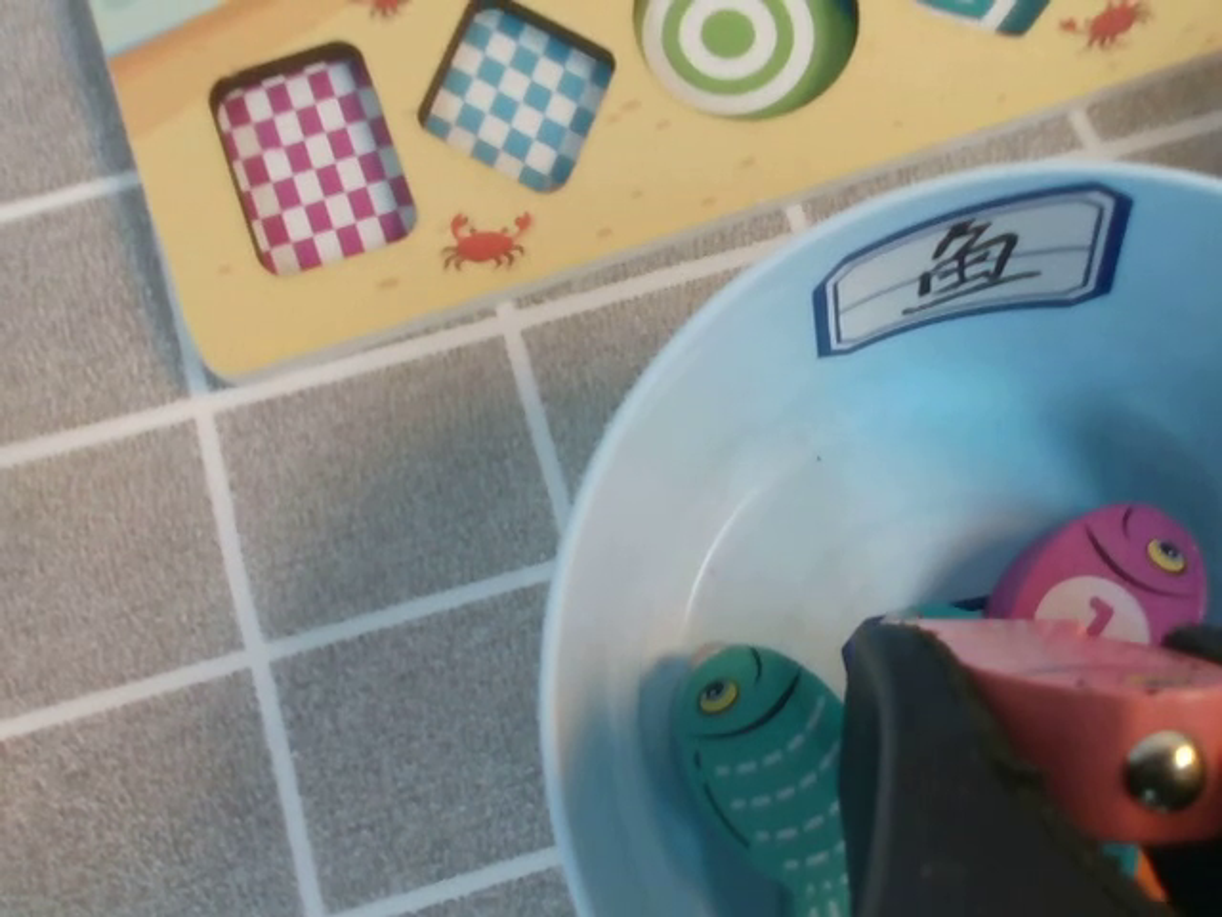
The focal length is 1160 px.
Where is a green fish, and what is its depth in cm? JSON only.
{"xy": [764, 765], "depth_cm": 14.9}
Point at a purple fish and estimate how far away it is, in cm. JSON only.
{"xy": [1108, 583], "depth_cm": 15.3}
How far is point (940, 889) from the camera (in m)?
0.066
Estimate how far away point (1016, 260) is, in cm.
14.5
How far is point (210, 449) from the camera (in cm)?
17.5
